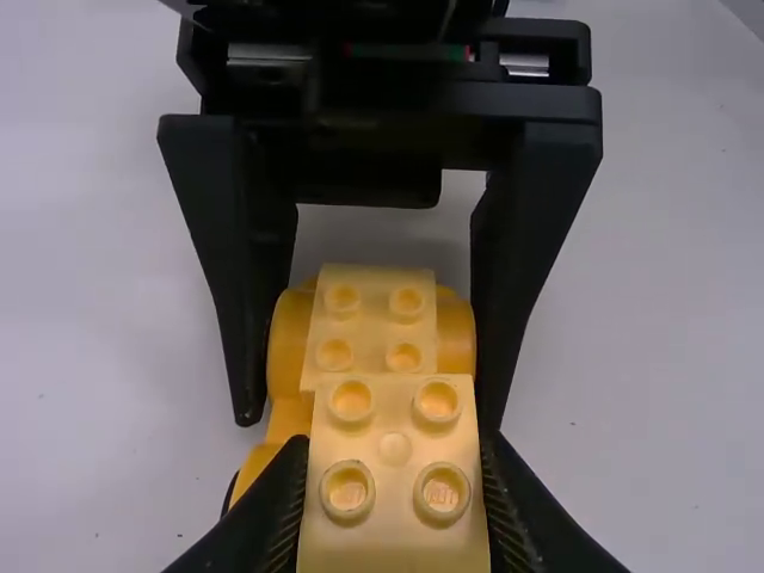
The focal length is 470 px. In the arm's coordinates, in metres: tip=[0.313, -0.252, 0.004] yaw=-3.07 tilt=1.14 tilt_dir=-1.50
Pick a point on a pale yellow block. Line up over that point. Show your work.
Pale yellow block: pixel (394, 496)
Spot straight below the gripper: (394, 460)
Gap right in the picture ~ 0.000 m
Gap up in the picture ~ -0.009 m
Picture right, in the arm's axes = (cos(yaw), sin(yaw)) = (cos(-3.07), sin(-3.07)) = (-0.997, -0.072)
Picture up, in the arm's axes = (-sin(yaw), cos(yaw)) = (0.072, -0.997)
Move = gap right * picture right + gap up * picture up = 0.000 * (-0.997, -0.072) + (-0.009) * (0.072, -0.997) = (-0.001, 0.009) m
Goal = tip + move = (0.313, -0.252) + (-0.001, 0.009) = (0.312, -0.243) m
Distance to move = sqrt((-0.001)**2 + 0.009**2) = 0.009 m
Lined up already (within 0.02 m)? 0.009 < 0.02, so yes
